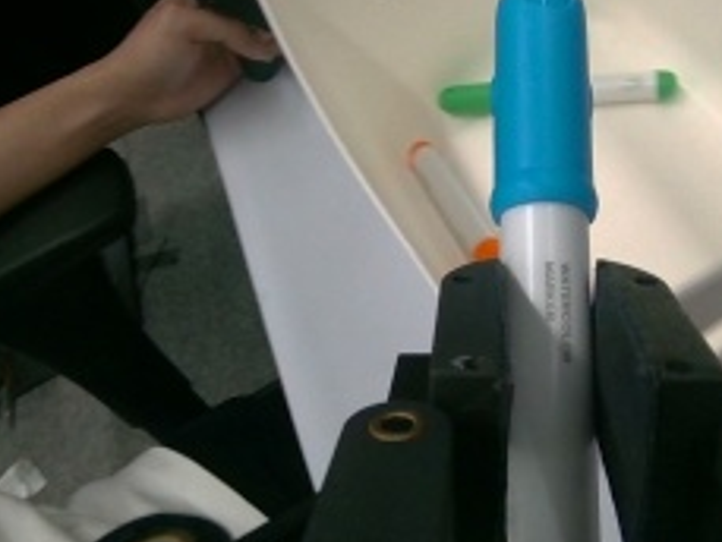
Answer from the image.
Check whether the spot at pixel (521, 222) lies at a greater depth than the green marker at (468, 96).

no

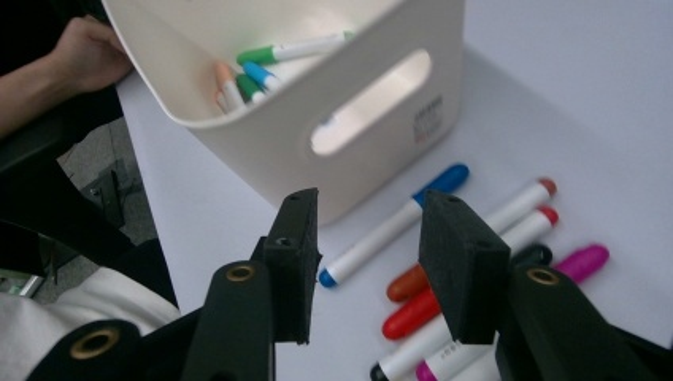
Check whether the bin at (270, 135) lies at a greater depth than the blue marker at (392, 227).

no

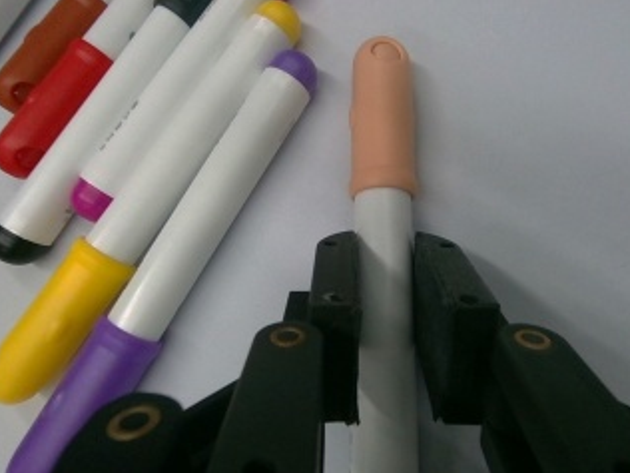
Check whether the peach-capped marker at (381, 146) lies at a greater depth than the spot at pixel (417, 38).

no

